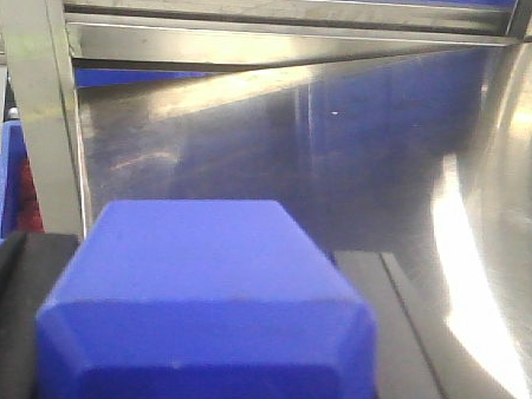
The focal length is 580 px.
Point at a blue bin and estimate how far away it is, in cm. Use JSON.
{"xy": [199, 324], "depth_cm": 7.2}
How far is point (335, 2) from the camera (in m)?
0.70
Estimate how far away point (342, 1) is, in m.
0.70
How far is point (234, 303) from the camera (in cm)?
7.4
